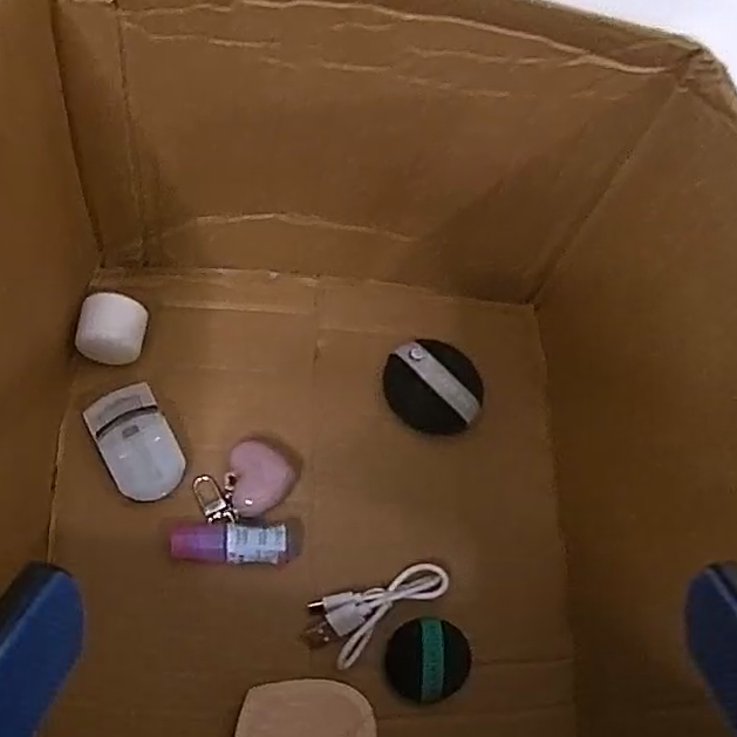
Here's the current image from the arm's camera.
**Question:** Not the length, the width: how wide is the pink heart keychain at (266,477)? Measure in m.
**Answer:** 0.035 meters.

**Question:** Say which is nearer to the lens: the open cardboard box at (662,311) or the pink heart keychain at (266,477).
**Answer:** The open cardboard box.

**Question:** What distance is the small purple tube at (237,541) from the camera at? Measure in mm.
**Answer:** 321 millimeters.

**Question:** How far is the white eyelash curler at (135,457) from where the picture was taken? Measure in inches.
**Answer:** 13.0 inches.

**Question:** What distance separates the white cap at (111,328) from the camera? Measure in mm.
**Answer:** 341 millimeters.

